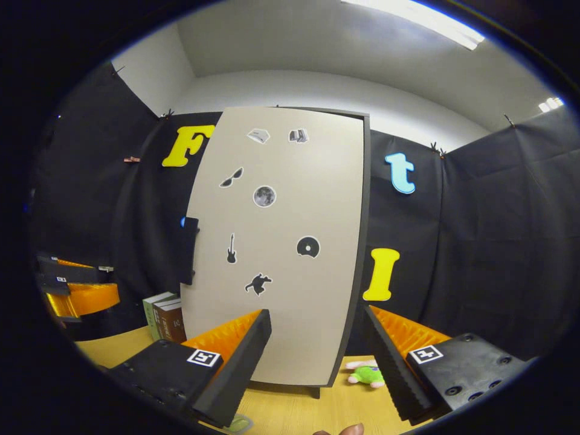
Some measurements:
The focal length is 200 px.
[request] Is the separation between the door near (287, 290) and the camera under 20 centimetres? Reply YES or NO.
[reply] NO.
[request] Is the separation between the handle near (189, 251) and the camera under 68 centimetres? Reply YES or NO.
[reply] YES.
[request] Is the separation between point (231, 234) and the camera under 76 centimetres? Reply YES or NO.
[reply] YES.
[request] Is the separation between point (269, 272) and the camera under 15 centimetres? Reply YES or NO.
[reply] NO.
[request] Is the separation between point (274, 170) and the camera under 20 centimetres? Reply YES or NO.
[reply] NO.
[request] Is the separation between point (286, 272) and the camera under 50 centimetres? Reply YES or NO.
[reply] YES.
